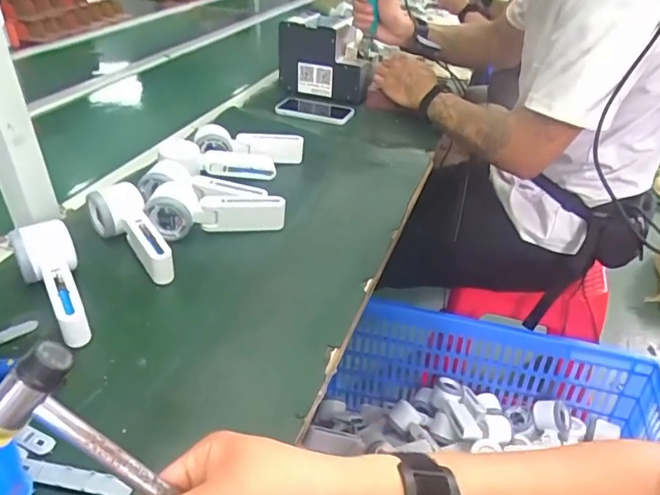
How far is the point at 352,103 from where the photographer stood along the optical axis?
1061 millimetres

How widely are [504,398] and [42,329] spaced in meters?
0.928

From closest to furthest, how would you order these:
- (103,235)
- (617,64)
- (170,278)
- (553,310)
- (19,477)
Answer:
1. (19,477)
2. (170,278)
3. (103,235)
4. (617,64)
5. (553,310)

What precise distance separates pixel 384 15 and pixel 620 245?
593 millimetres

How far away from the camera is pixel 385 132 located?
967 millimetres

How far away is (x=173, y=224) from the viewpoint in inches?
25.29

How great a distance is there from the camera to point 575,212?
0.934 metres

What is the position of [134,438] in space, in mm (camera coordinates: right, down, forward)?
(-156, 152, 424)

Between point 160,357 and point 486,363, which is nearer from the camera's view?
point 160,357

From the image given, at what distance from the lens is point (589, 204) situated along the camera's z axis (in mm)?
932

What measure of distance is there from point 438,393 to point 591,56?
68.6 cm

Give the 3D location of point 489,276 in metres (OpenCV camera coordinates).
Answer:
(0.307, 0.056, 1.023)

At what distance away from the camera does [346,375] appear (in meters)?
1.223

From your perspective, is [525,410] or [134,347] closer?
[134,347]

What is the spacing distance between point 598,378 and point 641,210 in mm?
325

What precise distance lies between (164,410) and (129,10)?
6.751 feet

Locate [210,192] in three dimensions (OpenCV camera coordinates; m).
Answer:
(-0.152, -0.070, 0.677)

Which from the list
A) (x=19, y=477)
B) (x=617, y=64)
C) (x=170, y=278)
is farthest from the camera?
(x=617, y=64)

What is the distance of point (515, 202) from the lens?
990 mm

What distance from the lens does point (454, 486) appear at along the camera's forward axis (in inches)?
12.62

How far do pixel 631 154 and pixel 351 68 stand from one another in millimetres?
520

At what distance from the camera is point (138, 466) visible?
0.296 m

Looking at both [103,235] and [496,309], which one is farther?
[496,309]
